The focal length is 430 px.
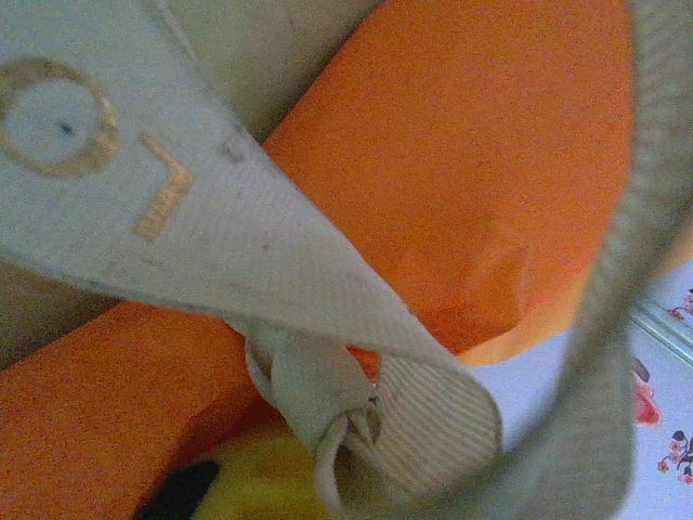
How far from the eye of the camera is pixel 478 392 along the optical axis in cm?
7.3

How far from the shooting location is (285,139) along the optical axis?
89 mm

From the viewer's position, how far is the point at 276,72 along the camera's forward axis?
7.8cm

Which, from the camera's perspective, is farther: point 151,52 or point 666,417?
point 666,417

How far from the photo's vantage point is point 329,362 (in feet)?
0.246

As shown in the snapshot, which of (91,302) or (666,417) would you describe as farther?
(666,417)

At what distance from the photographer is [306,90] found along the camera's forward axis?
88 millimetres

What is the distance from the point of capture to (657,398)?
21.84 inches

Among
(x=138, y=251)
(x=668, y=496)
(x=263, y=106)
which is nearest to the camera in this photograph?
(x=138, y=251)

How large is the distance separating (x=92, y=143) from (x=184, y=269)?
0.066 ft

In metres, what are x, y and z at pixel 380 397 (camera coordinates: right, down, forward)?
(0.006, 0.025, 0.077)

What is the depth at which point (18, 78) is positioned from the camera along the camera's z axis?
0.050 metres

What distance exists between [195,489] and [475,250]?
7.2 centimetres

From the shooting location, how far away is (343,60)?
0.087 meters

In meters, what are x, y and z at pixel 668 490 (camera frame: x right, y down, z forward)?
(0.398, 0.285, 0.522)

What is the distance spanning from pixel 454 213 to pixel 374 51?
39 millimetres

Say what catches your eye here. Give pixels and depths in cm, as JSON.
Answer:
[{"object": "single knot", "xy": [325, 395], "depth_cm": 7.3}, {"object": "ribbon", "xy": [217, 228], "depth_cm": 6.2}]

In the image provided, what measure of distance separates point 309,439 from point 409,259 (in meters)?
0.045
